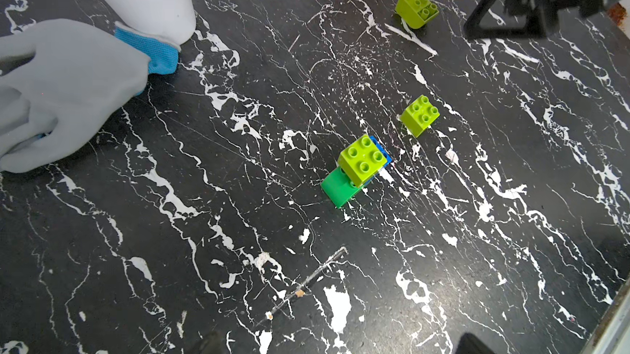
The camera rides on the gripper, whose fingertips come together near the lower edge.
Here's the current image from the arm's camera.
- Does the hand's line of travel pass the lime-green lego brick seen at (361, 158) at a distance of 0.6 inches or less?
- no
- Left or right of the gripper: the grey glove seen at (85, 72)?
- left
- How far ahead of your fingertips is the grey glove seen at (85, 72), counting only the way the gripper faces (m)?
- 0.187 metres
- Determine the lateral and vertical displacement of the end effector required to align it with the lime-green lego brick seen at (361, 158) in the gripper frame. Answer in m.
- right by 0.018 metres / up by 0.030 metres
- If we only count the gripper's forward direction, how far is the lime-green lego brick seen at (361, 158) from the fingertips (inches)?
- 5.9 inches
